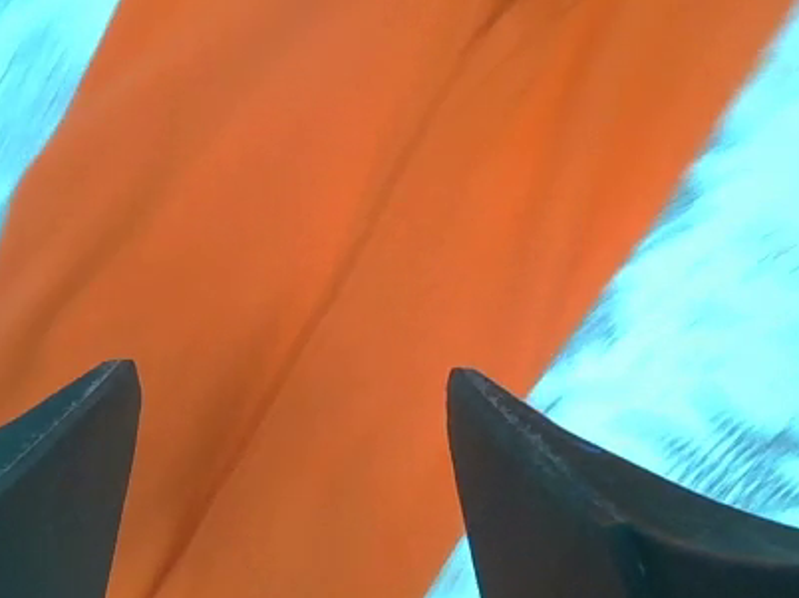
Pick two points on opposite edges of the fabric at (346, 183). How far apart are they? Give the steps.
Actual size: about 19.5 cm
Opposite edges: (110, 34), (573, 328)
Apparent size = sqrt((573 - 110)^2 + (328 - 34)^2) = 548 px
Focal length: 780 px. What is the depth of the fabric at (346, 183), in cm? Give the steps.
Distance from the camera = focal length * actual size / apparent size = 780 * 19.5 / 548 = 27.8 cm
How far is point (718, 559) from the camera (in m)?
0.060
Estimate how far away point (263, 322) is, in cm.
27.9
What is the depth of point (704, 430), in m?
0.272
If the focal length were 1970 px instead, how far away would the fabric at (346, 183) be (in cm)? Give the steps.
Distance from the camera = focal length * actual size / apparent size = 1970 * 19.5 / 548 = 70.1 cm
